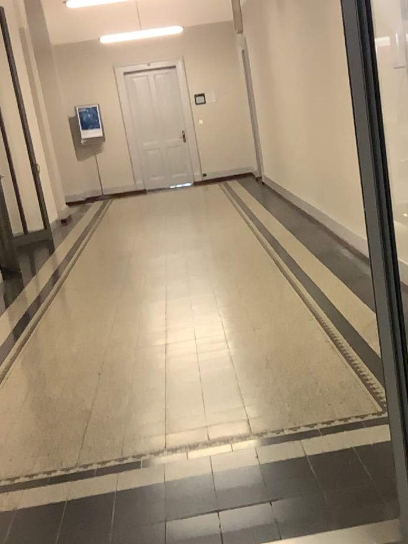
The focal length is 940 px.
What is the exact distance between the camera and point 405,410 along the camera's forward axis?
3.07m

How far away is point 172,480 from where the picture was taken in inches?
150

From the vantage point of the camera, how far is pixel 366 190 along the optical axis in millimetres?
2810

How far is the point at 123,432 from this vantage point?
4456 mm

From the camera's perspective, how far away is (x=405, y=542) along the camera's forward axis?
2933 mm

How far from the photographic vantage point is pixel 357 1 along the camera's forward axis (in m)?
2.70

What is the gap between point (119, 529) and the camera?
136 inches

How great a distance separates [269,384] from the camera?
15.6ft

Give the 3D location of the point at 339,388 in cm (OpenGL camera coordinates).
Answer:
(67, -58, -458)

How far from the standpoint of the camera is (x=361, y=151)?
280 cm
